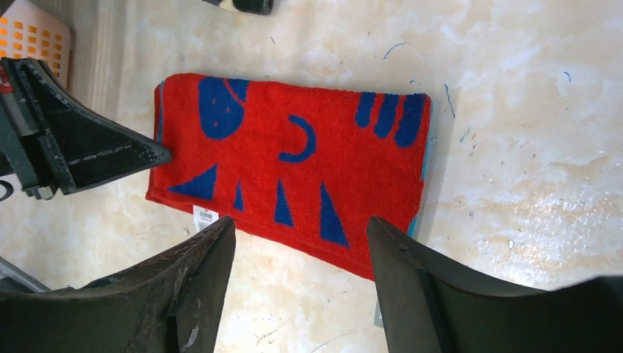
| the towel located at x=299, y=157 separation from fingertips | 10.8cm |
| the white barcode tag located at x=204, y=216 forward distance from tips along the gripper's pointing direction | 8.6cm |
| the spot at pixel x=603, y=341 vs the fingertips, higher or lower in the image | lower |
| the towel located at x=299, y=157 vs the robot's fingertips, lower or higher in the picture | higher |
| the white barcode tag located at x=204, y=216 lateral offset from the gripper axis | 9.7cm to the left |
